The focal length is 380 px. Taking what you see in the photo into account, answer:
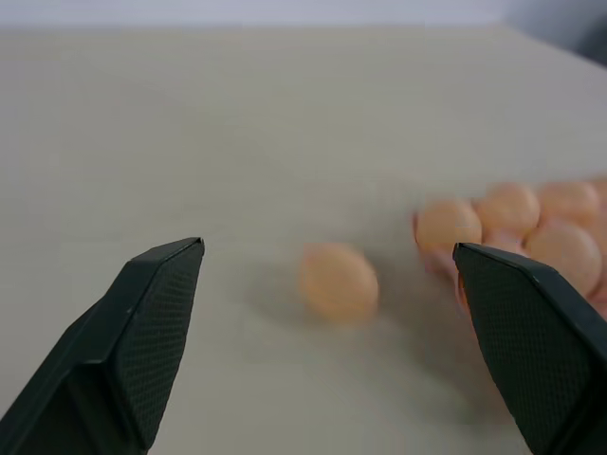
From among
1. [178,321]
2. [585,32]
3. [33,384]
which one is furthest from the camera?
[585,32]

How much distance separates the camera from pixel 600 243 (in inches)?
8.61

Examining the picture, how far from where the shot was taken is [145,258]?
7.9 centimetres

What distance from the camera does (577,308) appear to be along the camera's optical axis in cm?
6.5

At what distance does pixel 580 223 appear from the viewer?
0.749ft

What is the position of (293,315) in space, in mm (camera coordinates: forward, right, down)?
(201, -5, 46)

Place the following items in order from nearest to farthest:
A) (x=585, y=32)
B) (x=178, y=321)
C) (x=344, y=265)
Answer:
(x=178, y=321), (x=344, y=265), (x=585, y=32)

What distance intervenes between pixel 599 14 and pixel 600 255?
95.0 centimetres

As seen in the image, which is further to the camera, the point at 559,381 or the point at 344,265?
the point at 344,265

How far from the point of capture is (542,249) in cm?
22.3

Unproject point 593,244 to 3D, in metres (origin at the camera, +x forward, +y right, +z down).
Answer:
(0.215, 0.169, 0.009)

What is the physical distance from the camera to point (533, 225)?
0.768 feet

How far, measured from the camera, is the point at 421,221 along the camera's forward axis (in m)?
0.23

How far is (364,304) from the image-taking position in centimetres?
19.7

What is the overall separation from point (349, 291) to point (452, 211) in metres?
0.09

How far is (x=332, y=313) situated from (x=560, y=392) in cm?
14.0

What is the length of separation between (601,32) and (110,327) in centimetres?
118.2

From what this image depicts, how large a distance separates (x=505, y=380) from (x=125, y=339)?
7.4cm

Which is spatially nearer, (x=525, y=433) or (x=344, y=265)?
(x=525, y=433)

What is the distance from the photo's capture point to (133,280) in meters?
0.07

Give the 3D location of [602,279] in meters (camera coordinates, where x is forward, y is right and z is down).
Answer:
(0.202, 0.165, 0.028)
